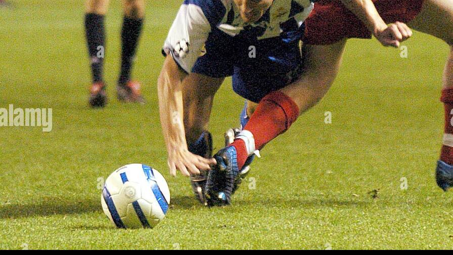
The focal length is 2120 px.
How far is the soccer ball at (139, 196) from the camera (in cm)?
737.1
